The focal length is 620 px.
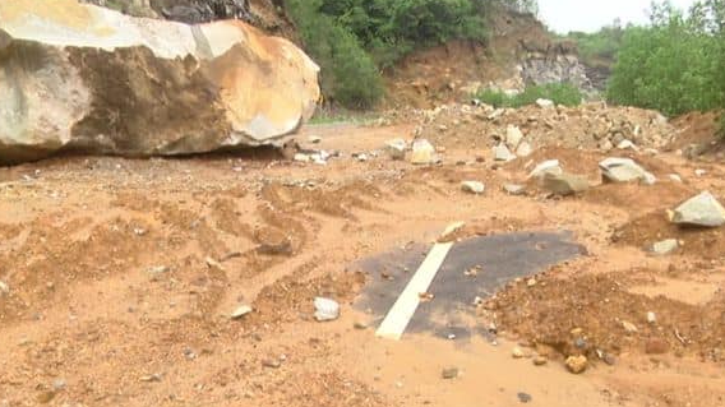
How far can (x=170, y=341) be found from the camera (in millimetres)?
3349

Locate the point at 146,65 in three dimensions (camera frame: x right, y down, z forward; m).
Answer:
(-2.71, -1.73, 7.80)

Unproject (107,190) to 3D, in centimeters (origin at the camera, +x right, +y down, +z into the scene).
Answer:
(-242, -13, 599)

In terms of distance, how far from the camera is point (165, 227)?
4.99 meters

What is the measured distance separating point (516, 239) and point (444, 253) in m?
0.77

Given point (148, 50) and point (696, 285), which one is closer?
point (696, 285)

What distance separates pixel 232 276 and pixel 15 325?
1380mm

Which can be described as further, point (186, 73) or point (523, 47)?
point (523, 47)

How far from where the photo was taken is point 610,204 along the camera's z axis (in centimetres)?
691

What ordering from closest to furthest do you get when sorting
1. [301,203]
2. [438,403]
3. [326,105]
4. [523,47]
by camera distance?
[438,403] < [301,203] < [326,105] < [523,47]

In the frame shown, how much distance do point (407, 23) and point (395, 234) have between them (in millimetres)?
34216

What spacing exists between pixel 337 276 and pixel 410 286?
0.52 metres

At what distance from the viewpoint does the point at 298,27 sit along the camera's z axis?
31.5m

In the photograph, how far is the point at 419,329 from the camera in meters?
3.64

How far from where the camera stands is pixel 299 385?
2.92 metres

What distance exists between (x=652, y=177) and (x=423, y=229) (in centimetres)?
374

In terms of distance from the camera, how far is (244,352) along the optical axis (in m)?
3.28

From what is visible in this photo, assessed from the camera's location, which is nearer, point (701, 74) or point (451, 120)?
point (701, 74)

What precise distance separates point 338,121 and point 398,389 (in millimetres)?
19863

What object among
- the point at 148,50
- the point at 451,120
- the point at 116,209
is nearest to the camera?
the point at 116,209

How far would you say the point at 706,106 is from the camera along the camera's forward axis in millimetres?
11274

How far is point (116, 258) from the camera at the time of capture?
14.3ft

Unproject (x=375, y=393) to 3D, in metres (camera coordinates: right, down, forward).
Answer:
(0.06, 0.86, 2.88)
